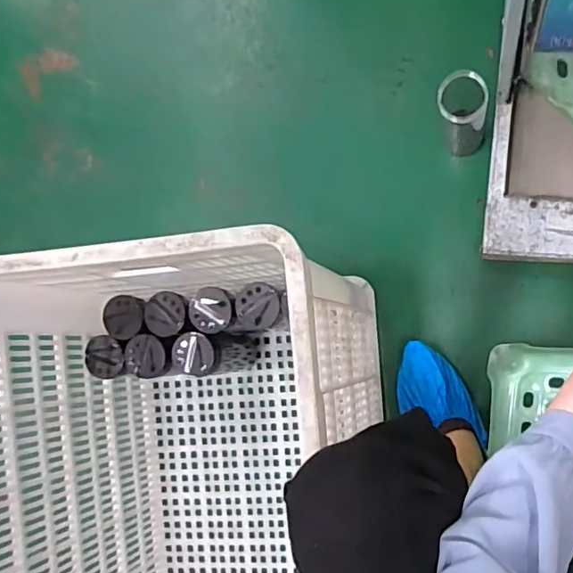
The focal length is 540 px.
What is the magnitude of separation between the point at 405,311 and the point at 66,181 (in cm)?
61.7

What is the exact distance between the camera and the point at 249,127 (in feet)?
3.033

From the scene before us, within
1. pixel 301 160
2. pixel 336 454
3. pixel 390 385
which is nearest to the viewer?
pixel 336 454

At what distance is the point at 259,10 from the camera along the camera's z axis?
916mm

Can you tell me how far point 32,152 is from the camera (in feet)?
3.396

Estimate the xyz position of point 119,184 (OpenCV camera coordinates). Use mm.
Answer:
(-262, -159, 992)

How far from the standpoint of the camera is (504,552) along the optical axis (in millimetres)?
369

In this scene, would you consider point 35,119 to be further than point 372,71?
Yes

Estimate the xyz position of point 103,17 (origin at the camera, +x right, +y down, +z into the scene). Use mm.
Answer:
(-270, -410, 985)

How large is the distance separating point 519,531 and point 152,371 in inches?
21.38

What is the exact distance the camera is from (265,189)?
0.916 metres

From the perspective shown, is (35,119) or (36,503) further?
(35,119)

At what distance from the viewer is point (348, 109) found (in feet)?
2.870

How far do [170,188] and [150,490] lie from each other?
1.613 ft

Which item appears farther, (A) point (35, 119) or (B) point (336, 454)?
(A) point (35, 119)

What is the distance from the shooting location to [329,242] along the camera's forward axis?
34.83 inches

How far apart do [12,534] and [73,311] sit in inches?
11.44

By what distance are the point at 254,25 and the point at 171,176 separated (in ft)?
0.874

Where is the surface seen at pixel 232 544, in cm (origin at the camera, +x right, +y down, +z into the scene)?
(-8.7, 42.6, 86.0)

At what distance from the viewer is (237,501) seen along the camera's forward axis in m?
0.869

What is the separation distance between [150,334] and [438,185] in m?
0.480

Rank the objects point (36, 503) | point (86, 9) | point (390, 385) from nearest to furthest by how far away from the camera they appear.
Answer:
point (36, 503), point (390, 385), point (86, 9)

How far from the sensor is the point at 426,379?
735 mm
